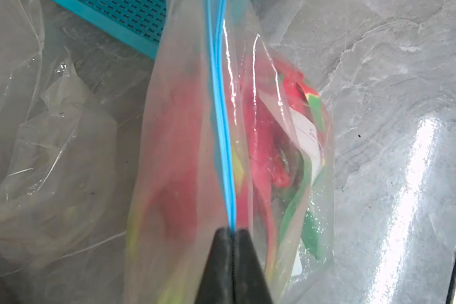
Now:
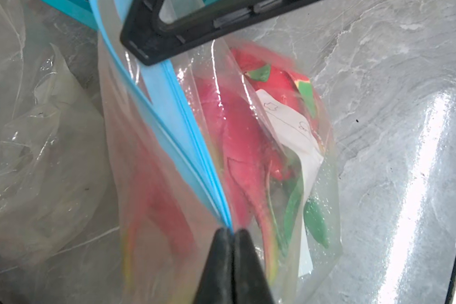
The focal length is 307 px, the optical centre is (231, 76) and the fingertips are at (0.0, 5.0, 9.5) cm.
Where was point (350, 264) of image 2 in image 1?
[352, 276]
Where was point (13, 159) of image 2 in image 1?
[27, 159]
